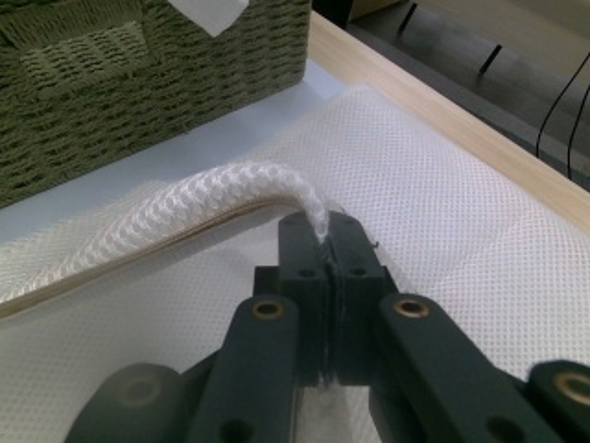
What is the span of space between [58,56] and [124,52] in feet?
0.148

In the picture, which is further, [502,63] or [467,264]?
[502,63]

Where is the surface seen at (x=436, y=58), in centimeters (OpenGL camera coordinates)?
(58.7, 68.0, -168.1)

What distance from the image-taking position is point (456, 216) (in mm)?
295

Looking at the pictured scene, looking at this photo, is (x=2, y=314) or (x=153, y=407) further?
(x=2, y=314)

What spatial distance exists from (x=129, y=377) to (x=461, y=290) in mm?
246

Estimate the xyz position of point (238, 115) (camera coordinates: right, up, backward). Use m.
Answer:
(-0.051, 0.097, -0.364)

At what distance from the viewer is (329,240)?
10.0 cm

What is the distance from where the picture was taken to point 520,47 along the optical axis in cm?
129.1

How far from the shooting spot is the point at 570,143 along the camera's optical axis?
1262 mm

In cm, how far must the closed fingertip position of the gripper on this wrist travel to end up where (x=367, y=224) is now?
18.2

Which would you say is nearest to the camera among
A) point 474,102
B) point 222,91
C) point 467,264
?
point 467,264

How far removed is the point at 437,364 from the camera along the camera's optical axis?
0.058 m

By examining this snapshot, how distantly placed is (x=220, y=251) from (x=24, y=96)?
6.20 inches

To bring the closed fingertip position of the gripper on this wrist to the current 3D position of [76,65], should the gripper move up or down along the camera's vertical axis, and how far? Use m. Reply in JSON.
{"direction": "up", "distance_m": 0.108}

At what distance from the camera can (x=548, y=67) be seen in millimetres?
1267

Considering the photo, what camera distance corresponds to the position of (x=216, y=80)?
0.330 m

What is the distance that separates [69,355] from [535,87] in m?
1.831

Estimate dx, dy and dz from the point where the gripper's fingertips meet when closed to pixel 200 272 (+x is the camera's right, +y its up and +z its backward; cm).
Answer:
(-6.6, -2.6, -14.2)

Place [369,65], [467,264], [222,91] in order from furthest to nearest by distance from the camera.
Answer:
[369,65] → [222,91] → [467,264]

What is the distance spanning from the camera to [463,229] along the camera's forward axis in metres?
0.290

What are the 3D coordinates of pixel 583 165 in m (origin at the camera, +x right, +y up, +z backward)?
(0.942, 0.184, -1.332)

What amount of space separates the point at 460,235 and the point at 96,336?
245mm

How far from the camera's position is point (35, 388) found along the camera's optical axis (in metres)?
0.206

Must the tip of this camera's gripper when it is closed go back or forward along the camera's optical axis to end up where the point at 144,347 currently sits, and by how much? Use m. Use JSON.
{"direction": "forward", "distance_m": 0.110}

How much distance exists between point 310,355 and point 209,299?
17.5 cm

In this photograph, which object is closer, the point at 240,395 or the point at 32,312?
the point at 240,395
